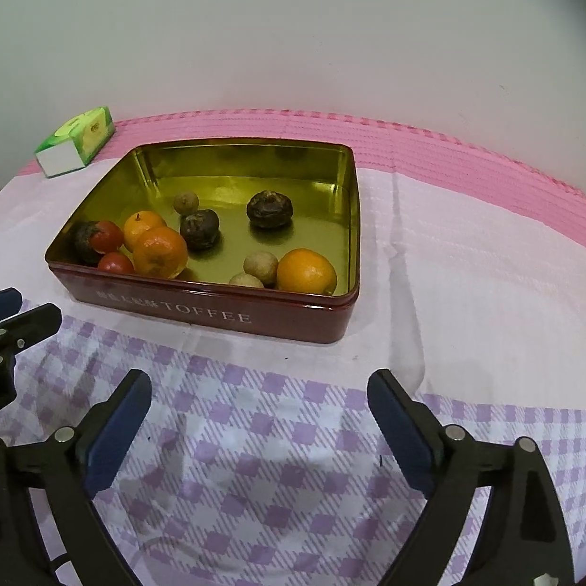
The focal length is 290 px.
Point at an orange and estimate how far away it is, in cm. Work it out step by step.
Location: (304, 270)
Edge pixels: (277, 267), (336, 274)
Size in pixels = sqrt((336 - 277)^2 + (274 - 267)^2) = 59 px
Physical size ≈ 3.8 cm
Depth = focal length * physical size / size in pixels = 290 * 3.8 / 59 = 18.7 cm
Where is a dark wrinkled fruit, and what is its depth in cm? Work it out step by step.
Location: (270, 209)
Edge pixels: (246, 209), (293, 209)
Size in pixels = 293 - 246 = 47 px
Physical size ≈ 3.9 cm
Depth = focal length * physical size / size in pixels = 290 * 3.9 / 47 = 24.1 cm
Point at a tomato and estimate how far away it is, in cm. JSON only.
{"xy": [114, 261], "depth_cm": 20.8}
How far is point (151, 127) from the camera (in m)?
0.428
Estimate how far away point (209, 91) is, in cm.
40.6
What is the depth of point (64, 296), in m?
0.229
